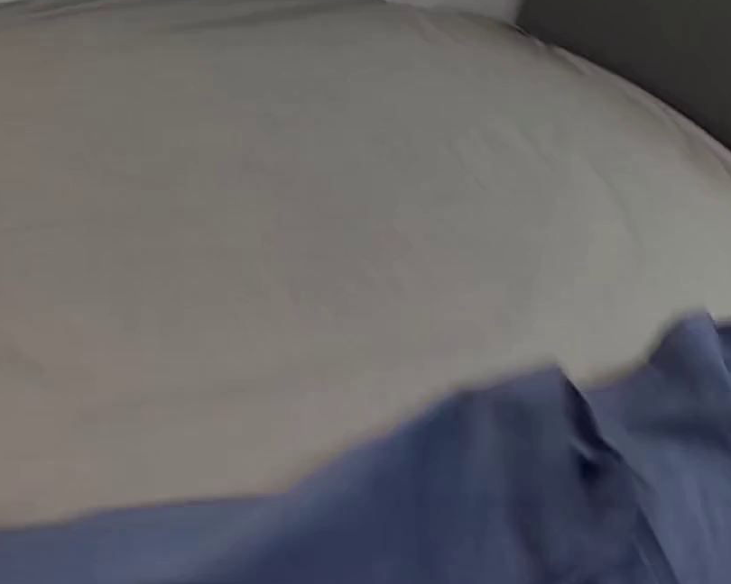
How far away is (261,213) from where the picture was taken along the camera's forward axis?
1.008 ft

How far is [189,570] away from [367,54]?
0.66 meters

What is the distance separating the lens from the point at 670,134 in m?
0.78

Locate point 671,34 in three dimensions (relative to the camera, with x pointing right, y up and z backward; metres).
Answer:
(0.671, 0.605, -0.943)

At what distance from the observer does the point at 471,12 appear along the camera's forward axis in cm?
135.8

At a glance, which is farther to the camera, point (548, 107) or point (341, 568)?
point (548, 107)

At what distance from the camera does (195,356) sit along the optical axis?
0.698 feet

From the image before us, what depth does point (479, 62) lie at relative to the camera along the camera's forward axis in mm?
768

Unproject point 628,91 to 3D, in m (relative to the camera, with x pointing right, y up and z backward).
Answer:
(0.550, 0.447, -0.965)

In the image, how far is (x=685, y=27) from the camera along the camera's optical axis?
0.91 metres

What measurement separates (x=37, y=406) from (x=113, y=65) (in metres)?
0.47

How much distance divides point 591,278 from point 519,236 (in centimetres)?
5.7

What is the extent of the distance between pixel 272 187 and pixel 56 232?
13.8cm

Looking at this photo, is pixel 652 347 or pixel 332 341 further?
pixel 652 347

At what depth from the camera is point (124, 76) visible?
472 mm

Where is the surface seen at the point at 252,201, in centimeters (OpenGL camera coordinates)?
(-7.0, 5.8, -31.5)

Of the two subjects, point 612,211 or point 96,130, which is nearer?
point 96,130

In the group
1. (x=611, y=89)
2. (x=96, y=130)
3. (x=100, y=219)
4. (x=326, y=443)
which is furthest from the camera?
(x=611, y=89)

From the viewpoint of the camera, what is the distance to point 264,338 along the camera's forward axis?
228 millimetres

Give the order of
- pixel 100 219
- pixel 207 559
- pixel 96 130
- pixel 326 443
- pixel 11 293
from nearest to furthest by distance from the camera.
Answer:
pixel 207 559 → pixel 326 443 → pixel 11 293 → pixel 100 219 → pixel 96 130

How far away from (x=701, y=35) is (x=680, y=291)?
2.959 ft

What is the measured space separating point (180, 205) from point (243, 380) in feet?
0.47

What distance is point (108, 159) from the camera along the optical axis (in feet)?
1.09
